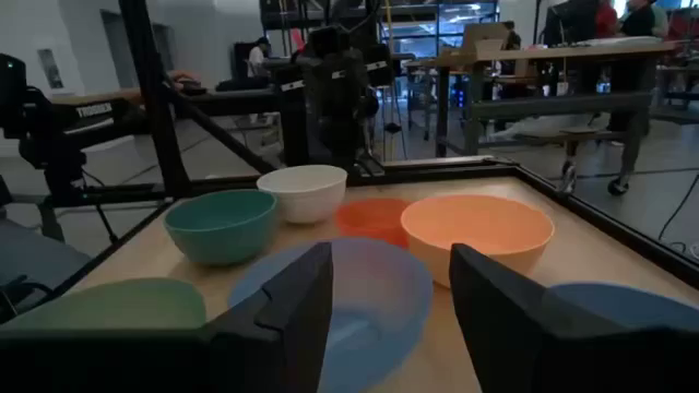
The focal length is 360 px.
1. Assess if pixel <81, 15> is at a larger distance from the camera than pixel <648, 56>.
Yes
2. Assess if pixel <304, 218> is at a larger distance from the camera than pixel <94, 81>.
No
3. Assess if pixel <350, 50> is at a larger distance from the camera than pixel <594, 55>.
No
